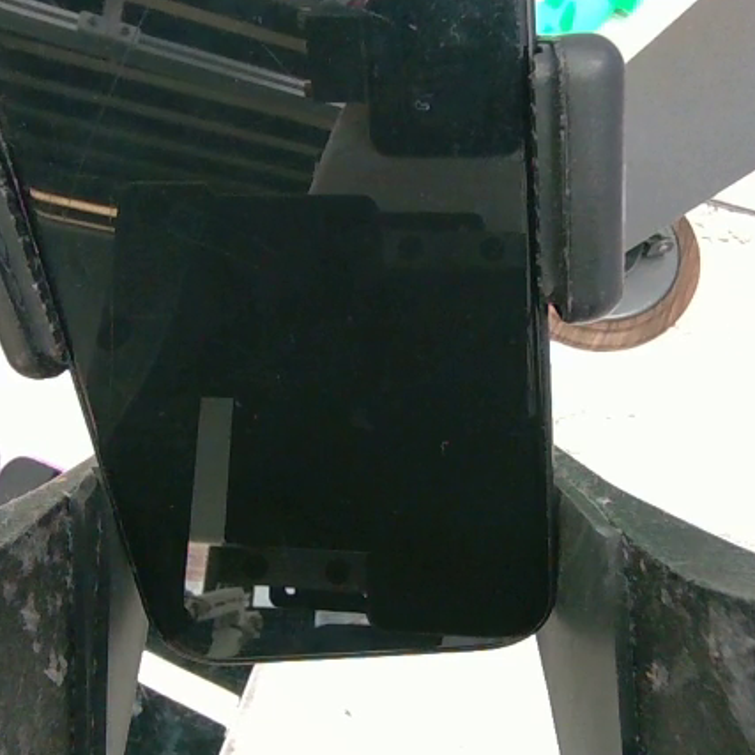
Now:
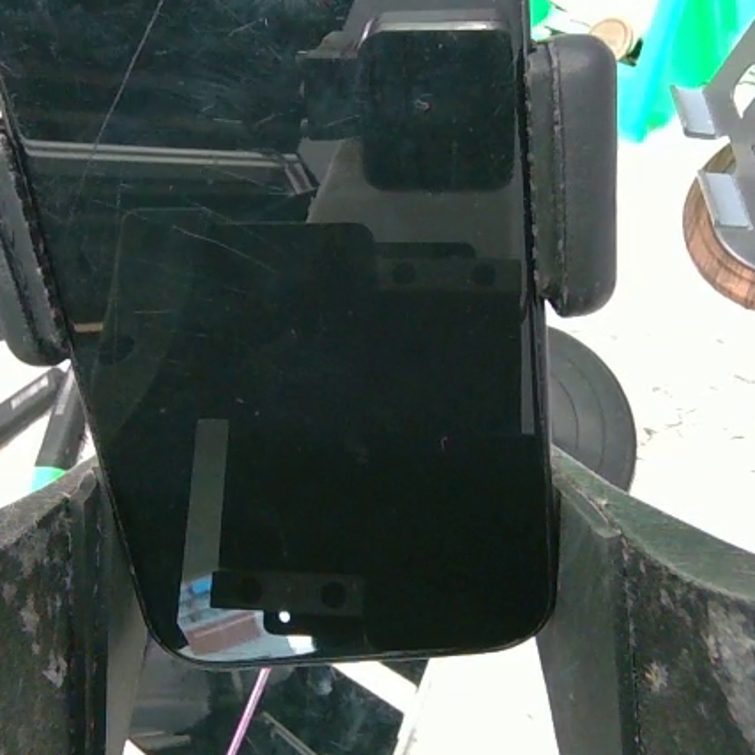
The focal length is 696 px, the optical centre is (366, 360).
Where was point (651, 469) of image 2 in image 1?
hidden
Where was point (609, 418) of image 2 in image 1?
hidden
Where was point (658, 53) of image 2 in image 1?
hidden
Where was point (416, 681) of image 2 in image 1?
[240, 694]
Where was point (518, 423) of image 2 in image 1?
moved
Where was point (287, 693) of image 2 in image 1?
hidden
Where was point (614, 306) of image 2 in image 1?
hidden
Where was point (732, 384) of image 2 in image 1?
hidden
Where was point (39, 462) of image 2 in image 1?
out of view
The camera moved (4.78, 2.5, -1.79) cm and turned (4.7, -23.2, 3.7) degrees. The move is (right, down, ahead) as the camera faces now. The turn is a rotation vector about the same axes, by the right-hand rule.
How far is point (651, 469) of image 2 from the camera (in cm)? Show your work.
Same point in image 1: hidden, so can't triangulate
Estimated depth ≈ 27.4 cm
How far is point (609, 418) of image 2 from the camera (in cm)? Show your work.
Same point in image 1: hidden, so can't triangulate
Estimated depth ≈ 27.7 cm
